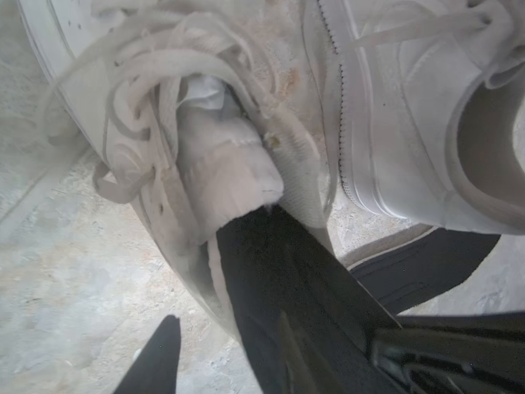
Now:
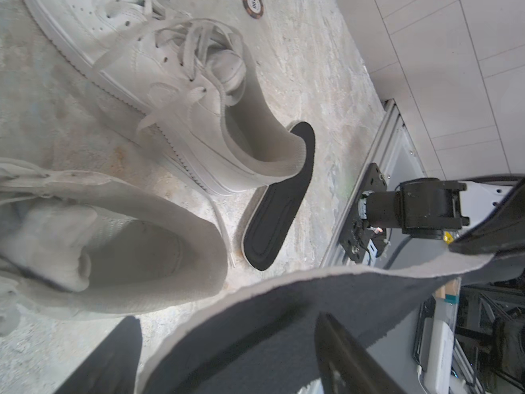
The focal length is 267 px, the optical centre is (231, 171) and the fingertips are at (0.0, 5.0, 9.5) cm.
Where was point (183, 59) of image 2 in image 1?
out of view
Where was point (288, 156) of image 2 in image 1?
[521, 202]
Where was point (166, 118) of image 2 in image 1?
[374, 59]
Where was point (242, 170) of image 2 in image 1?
[435, 177]
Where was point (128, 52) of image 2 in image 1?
out of view
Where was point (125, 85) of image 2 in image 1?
[353, 0]
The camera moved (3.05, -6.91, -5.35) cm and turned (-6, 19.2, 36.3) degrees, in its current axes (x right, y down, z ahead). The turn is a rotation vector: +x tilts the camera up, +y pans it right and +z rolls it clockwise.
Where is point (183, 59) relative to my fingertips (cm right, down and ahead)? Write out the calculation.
Same point in image 1: out of view, so can't triangulate
Depth ≈ 19.3 cm
Right of the camera ≈ -3.5 cm
Down from the camera ≈ -7.6 cm
From the fingertips = (right, down, depth) − fingertips = (-3.5, -7.6, 19.3) − (0.0, 5.0, 9.5) = (-3.5, -12.6, 9.8) cm
Between the fingers? no
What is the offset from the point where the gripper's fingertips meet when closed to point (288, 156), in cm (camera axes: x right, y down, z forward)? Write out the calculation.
Same point in image 1: (521, 202)
Lens distortion: small
Without the rotation = (521, 202) rotated by (6, -19.2, -36.3) degrees = (347, 55)
Disparity in y = 55 − 156 = -101 px
Pixels from centre = 55 − 171 = -116 px
Depth = (focal length × move down − pixels from centre × move ahead) / disparity = (267 × (-6.91) − (-116) × (-5.35)) / (-101) = (-1844.97 − 620.6) / (-101) = -2465.57 / (-101) = 24.4 cm
Right of the camera = (x − centre x) × depth / focal length = (288 − 231) × 24.4 / 267 = 5.2 cm
Down from the camera = (y − centre y) × depth / focal length = (156 − 171) × 24.4 / 267 = -1.4 cm
From the fingertips = (right, down, depth) − fingertips = (5.2, -1.4, 24.4) − (0.0, 5.0, 9.5) = (5.2, -6.4, 14.9) cm
Between the fingers? no
